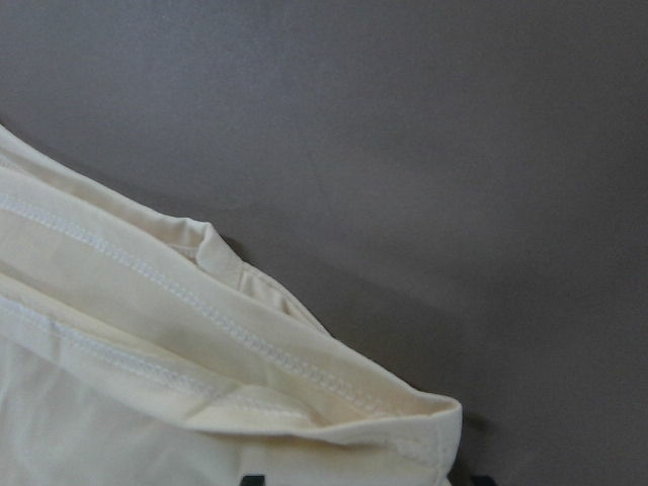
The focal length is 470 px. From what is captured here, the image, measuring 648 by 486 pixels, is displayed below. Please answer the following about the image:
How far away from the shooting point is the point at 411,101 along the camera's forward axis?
173mm

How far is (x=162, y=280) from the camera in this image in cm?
19.0

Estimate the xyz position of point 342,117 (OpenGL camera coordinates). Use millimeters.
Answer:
(7, 48, -180)

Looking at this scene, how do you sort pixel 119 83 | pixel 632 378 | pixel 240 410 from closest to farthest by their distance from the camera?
pixel 632 378 < pixel 240 410 < pixel 119 83

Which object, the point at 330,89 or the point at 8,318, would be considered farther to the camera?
the point at 8,318

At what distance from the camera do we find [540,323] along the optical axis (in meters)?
0.16

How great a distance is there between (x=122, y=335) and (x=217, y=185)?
7.3cm

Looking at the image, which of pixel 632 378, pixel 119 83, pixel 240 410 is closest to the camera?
pixel 632 378

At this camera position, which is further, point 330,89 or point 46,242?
point 46,242

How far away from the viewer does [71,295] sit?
0.20m

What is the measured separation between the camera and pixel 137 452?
0.624 feet

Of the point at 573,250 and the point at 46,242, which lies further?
the point at 46,242

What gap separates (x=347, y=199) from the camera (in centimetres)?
17.8

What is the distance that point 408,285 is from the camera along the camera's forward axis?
0.17 meters

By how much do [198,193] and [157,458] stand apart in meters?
0.11

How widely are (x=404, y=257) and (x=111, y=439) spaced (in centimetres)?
14.2

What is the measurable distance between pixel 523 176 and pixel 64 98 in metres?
0.20

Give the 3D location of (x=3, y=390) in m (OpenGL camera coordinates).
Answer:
(-0.146, -0.067, -0.211)

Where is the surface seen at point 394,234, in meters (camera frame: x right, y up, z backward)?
(0.026, 0.003, -0.173)

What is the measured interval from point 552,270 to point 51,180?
8.35 inches

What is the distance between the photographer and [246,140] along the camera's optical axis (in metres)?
0.19

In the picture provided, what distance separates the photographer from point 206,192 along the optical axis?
0.636 feet

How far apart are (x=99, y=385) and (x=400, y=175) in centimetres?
14.8
